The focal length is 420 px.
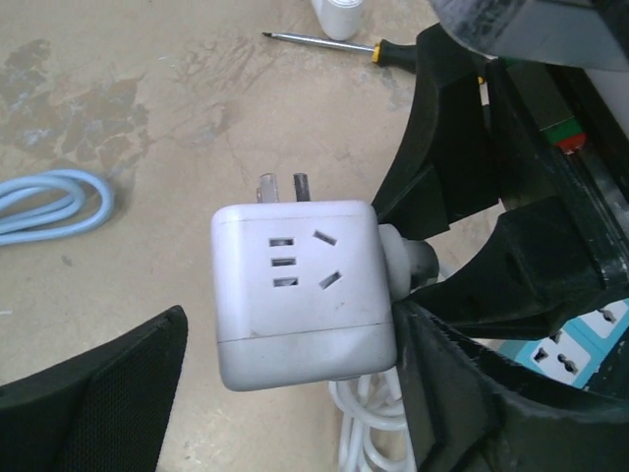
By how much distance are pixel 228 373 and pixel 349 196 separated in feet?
0.793

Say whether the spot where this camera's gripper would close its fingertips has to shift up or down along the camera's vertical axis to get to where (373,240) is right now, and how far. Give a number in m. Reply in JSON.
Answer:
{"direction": "up", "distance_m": 0.024}

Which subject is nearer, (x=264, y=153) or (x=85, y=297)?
(x=85, y=297)

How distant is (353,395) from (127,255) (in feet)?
0.641

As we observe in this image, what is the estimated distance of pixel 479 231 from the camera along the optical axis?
344 mm

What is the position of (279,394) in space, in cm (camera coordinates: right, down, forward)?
(-2.5, 11.4, 30.2)

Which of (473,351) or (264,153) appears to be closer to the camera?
(473,351)

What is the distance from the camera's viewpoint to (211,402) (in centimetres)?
29.7

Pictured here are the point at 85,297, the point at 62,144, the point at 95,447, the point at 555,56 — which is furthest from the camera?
the point at 62,144

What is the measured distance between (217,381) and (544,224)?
0.267 m

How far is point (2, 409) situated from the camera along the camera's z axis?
0.206ft

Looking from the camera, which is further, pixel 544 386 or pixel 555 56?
pixel 544 386

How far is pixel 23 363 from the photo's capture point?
295 millimetres

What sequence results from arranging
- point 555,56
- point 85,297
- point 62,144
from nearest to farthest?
point 555,56, point 85,297, point 62,144

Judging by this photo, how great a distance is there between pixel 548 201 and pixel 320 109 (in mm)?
294

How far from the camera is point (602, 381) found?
31.9cm

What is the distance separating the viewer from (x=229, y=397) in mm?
299

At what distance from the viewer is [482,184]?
0.155 meters

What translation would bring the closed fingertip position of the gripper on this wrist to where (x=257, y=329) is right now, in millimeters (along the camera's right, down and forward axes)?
(-9, 1, -30)

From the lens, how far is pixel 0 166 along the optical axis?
0.328 m

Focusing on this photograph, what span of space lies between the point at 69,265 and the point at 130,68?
17.1cm

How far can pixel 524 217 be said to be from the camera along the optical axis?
0.089m

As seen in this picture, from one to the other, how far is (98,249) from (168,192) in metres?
0.067

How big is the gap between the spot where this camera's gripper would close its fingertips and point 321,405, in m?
0.182

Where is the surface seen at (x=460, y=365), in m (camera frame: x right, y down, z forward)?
(0.034, 0.030, 0.097)

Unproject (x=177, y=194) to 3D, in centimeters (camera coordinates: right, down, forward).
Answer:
(-10.8, -3.3, 33.3)

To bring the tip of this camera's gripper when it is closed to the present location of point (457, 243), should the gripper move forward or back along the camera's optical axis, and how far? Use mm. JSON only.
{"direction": "forward", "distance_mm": 191}
